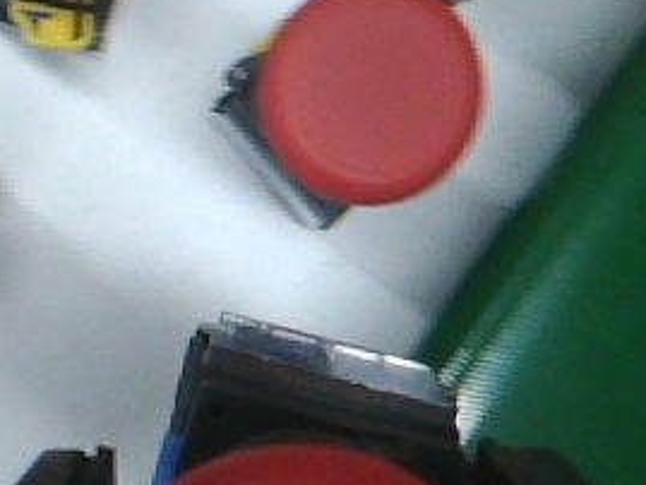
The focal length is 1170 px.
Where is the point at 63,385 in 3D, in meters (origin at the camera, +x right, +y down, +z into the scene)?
(-0.057, 0.032, 0.258)

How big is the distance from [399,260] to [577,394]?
7.4cm

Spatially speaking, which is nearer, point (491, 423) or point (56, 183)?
point (491, 423)

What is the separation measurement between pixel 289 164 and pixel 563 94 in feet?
0.34

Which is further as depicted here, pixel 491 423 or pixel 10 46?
pixel 10 46

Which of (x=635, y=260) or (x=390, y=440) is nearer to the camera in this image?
(x=390, y=440)

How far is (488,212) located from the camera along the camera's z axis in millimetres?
274

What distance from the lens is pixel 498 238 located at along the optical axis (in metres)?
0.21

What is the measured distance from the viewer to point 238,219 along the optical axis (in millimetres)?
265

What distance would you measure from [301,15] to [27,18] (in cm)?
6.1

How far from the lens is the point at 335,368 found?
0.14 meters

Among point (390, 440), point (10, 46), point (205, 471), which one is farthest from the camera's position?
point (10, 46)

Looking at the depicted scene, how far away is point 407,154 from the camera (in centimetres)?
19.5

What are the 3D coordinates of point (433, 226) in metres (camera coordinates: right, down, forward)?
(0.025, -0.004, 0.272)

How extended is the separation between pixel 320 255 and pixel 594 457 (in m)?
0.09

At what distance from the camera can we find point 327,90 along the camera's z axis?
0.633 feet

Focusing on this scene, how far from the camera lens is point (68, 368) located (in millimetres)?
258

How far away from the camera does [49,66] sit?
0.26 m

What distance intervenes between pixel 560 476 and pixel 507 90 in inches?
6.77

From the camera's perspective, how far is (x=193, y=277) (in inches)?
10.35

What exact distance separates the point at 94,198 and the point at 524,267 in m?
0.10

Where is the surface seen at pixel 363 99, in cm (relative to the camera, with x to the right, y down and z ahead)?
(0.7, -2.3, 19.4)

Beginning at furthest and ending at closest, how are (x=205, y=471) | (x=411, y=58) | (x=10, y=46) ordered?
1. (x=10, y=46)
2. (x=411, y=58)
3. (x=205, y=471)
